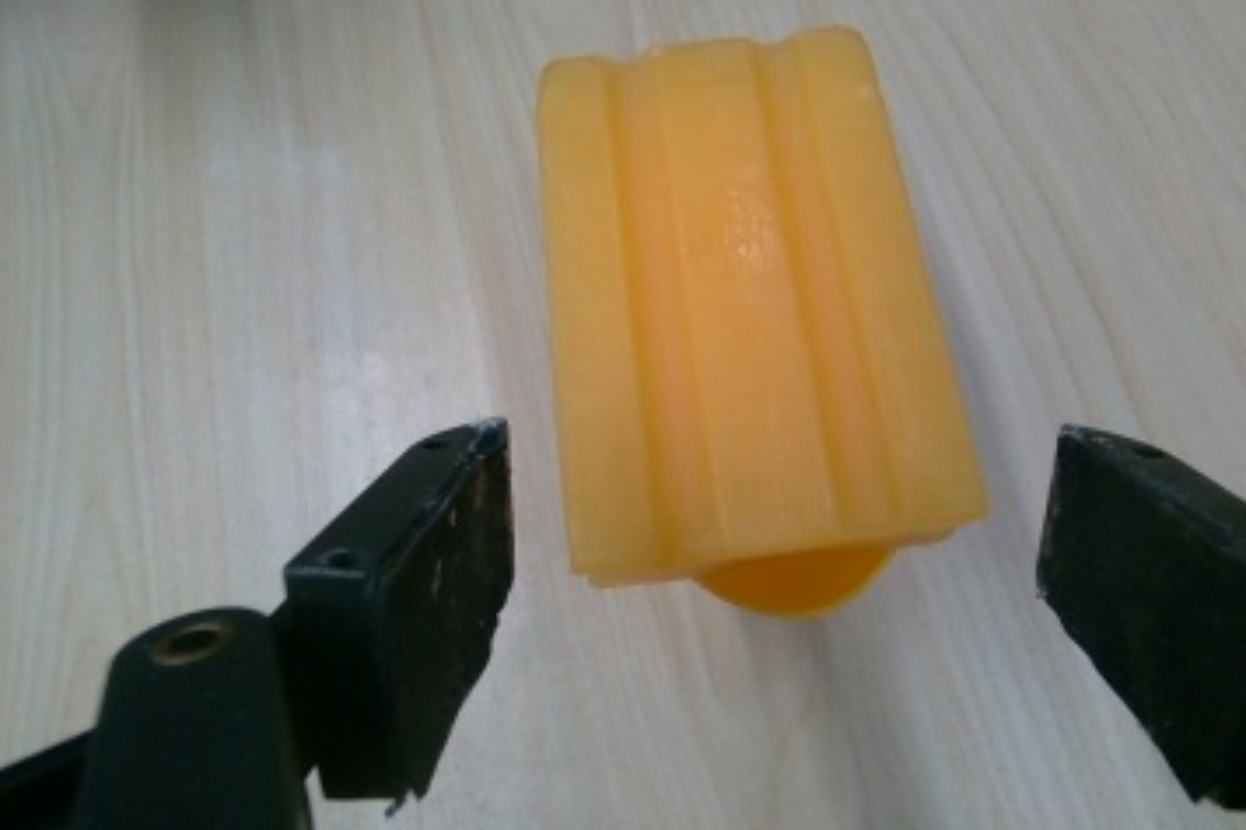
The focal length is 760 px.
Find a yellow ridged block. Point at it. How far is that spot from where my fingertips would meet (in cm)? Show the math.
Where the fingertips would meet: at (762, 453), depth ≈ 11.2 cm
Yellow ridged block: at (768, 457), depth ≈ 13.1 cm
Forward = object depth − fingertip depth = 13.1 − 11.2 = 1.9 cm
Right of the fingertips ≈ 0.2 cm
Down from the fingertips ≈ 0.2 cm
Straight-line distance = √(forward² + right² + down²) = √(1.9² + 0.2² + 0.2²) = 1.9 cm
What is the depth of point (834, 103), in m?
0.153
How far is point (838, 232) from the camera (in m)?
0.144
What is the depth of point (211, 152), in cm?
26.2
